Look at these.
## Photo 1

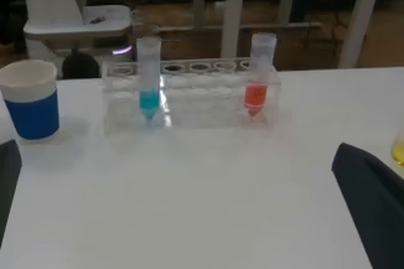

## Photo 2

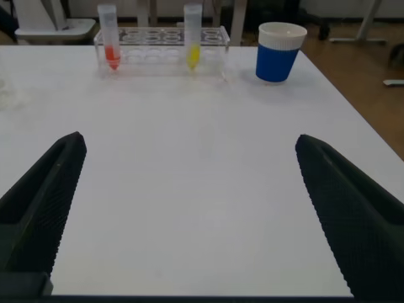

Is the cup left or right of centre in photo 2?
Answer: Right
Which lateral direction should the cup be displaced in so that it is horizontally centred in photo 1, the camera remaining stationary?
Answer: Right
